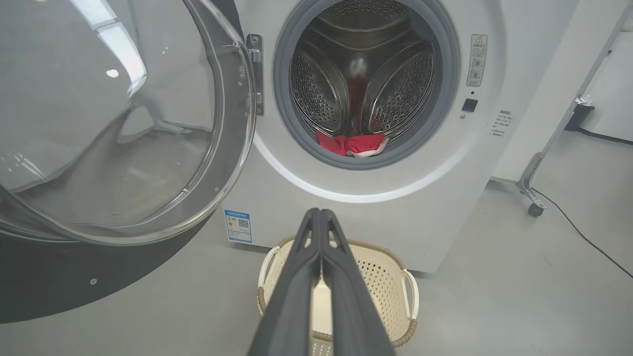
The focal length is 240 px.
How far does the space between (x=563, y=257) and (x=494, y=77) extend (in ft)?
2.495

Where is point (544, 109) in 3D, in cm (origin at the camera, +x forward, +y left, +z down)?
(86.3, -84.0, -23.6)

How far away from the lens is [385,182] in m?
0.478

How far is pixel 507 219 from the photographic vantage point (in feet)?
2.862

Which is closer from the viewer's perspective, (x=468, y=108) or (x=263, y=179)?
(x=468, y=108)

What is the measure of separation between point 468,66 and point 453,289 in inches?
20.44

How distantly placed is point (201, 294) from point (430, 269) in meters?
0.521

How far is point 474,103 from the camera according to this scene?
38.2cm

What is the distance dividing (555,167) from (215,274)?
70.54 inches

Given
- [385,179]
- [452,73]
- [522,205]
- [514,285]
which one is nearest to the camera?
[452,73]

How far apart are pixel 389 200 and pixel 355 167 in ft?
0.321

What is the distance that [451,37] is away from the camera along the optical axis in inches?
13.64

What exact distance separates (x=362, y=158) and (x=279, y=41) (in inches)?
9.79

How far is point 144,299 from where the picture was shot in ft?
1.576

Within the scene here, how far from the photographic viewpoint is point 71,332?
1.333ft

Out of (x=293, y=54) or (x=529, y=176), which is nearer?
(x=293, y=54)

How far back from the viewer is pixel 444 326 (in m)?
0.510

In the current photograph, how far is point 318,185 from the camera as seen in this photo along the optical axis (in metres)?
0.502

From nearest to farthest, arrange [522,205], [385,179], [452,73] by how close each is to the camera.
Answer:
[452,73] → [385,179] → [522,205]

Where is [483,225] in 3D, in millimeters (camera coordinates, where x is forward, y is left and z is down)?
(825, -573, 183)

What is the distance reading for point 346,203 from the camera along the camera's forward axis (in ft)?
1.643

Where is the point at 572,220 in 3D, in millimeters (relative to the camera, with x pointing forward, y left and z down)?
(914, -1012, 190)

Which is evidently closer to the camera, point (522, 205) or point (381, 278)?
point (381, 278)
